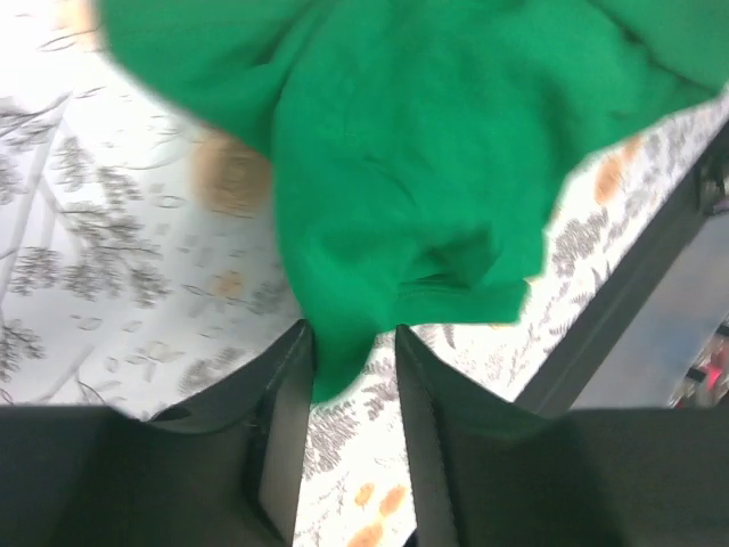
The distance from the gripper fingertips to the green cloth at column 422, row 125 is what? Tell me briefly.
=> About 0.098m straight-line.
